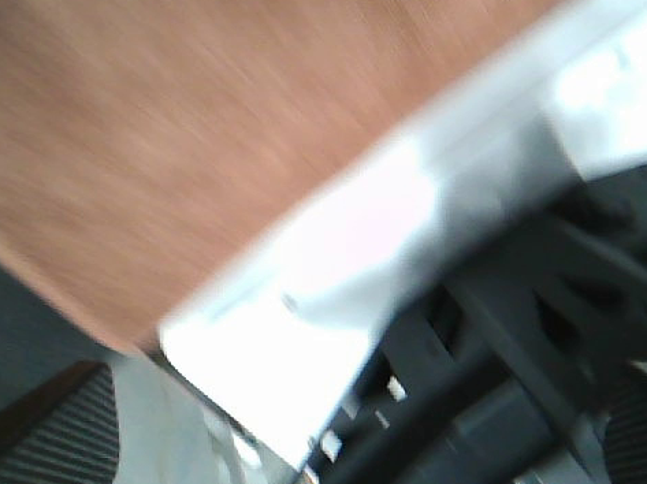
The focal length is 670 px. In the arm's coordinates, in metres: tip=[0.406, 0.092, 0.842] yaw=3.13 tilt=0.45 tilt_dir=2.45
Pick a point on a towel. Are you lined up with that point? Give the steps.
Towel: at (203, 99)
Spot straight below the gripper: (240, 141)
Gap right in the image ≈ -0.009 m
Gap up in the image ≈ 0.015 m
Image right, in the arm's axes = (cos(yaw), sin(yaw)) = (cos(3.13), sin(3.13)) = (-1.000, 0.012)
Image up, in the arm's axes = (-sin(yaw), cos(yaw)) = (-0.012, -1.000)
Move = gap right × image right + gap up × image up = -0.009 × (-1.000, 0.012) + 0.015 × (-0.012, -1.000) = (0.009, -0.015) m
Target = tip + move = (0.406, 0.092) + (0.009, -0.015) = (0.415, 0.077) m
Distance to move = √(0.009² + (-0.015)²) = 0.017 m
Lined up (within 0.02 m)? 0.017 < 0.02, so yes
